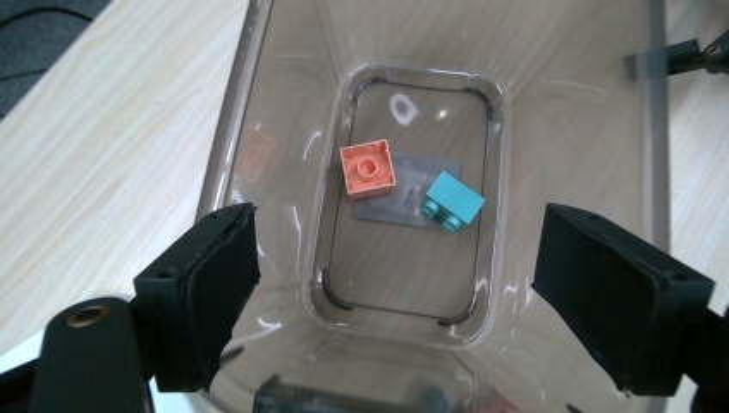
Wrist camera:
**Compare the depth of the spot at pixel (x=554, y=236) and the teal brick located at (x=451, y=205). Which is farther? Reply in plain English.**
Comparing the spot at pixel (x=554, y=236) with the teal brick located at (x=451, y=205), the object at greater depth is the teal brick located at (x=451, y=205).

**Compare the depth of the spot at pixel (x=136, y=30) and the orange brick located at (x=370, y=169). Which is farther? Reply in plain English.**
Comparing the spot at pixel (x=136, y=30) with the orange brick located at (x=370, y=169), the object at greater depth is the spot at pixel (x=136, y=30).

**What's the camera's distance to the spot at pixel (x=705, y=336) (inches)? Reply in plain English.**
The spot at pixel (x=705, y=336) lies at roughly 2.5in from the camera.

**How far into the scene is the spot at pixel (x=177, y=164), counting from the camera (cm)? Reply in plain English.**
Measured from the camera, the spot at pixel (x=177, y=164) is 28.1cm away.

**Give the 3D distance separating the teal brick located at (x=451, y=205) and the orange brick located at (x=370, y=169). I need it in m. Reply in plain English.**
Measured point to point, the teal brick located at (x=451, y=205) and the orange brick located at (x=370, y=169) are 0.058m apart.

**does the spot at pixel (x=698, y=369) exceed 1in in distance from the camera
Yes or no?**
yes

